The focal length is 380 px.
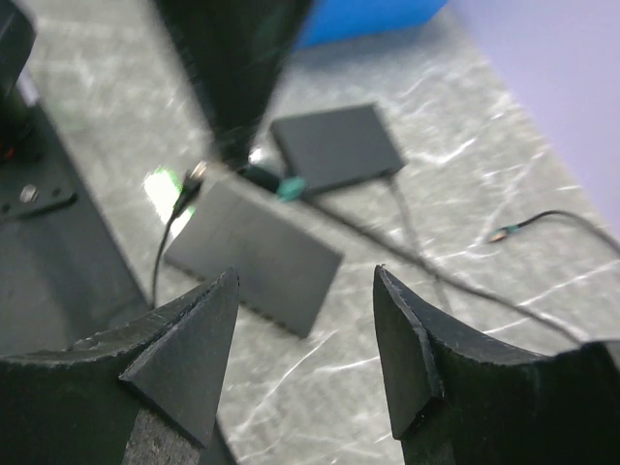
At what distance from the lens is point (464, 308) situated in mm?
485

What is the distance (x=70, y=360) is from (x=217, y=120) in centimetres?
11.3

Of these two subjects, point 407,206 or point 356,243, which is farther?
point 407,206

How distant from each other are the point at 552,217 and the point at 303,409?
0.509 meters

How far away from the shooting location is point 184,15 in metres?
0.132

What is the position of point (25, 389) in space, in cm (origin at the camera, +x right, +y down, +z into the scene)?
(-3.6, 2.0, 4.7)

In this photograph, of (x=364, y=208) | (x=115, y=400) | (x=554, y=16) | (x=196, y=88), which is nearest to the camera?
(x=115, y=400)

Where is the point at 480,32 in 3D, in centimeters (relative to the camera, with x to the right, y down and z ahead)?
(30.8, -37.2, 71.0)

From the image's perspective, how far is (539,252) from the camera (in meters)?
0.576

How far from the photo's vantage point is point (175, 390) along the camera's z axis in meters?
0.086

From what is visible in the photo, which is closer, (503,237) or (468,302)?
(468,302)

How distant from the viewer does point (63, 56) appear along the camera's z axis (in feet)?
1.352

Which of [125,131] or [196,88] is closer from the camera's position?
[196,88]

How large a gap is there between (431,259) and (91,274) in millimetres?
384

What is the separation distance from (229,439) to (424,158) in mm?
436

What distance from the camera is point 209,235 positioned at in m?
0.379

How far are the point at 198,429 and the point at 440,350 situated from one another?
0.069 meters

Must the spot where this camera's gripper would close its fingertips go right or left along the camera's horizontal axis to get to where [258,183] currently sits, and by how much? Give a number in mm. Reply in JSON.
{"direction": "left", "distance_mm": 21}

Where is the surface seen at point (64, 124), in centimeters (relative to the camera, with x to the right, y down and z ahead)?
(-25.9, -10.8, 38.6)

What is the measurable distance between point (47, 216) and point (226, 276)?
30.2 cm

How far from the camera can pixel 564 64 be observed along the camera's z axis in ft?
2.052

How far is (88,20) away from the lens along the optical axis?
44.0 centimetres

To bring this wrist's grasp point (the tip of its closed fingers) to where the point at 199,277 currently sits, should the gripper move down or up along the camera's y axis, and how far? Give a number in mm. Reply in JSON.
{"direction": "down", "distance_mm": 27}

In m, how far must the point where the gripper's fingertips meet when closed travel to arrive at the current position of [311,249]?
0.263

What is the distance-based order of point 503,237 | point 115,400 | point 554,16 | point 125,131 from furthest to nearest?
point 554,16 → point 503,237 → point 125,131 → point 115,400

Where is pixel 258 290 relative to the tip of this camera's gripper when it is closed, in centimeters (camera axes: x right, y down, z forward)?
(-5.3, 4.0, 22.5)

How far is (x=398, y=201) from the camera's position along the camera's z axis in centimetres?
51.0
